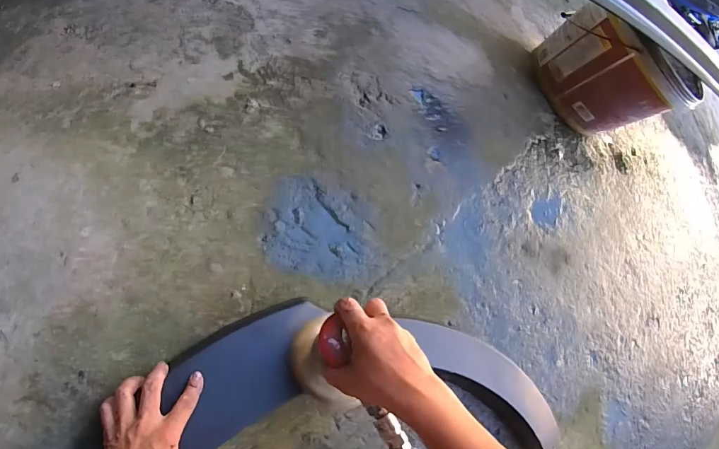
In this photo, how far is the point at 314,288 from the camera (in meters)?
0.568

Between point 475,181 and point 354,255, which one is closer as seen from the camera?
point 354,255

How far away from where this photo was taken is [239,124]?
0.586 metres

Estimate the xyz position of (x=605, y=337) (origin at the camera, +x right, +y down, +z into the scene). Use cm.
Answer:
(53.7, 20.9, 81.4)

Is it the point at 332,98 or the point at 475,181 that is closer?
the point at 332,98

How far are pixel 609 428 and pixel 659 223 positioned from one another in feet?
1.993

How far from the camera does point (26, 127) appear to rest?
459 millimetres

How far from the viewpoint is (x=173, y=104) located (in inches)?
21.74

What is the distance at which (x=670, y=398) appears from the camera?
0.924 metres

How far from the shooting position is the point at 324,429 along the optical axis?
0.523 m

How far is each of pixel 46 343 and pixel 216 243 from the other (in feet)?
0.818

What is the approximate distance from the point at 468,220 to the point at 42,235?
0.629 metres

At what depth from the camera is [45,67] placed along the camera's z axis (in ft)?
1.606

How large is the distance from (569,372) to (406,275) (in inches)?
16.00

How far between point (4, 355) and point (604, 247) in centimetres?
110.2

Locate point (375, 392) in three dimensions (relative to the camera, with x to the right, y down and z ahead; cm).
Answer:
(1.8, 15.8, 39.4)

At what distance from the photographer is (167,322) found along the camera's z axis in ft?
1.579

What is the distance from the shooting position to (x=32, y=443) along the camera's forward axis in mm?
369

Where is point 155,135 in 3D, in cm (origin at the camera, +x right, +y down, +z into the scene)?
(-26.4, -12.9, 53.2)

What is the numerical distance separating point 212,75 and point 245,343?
1.251 feet
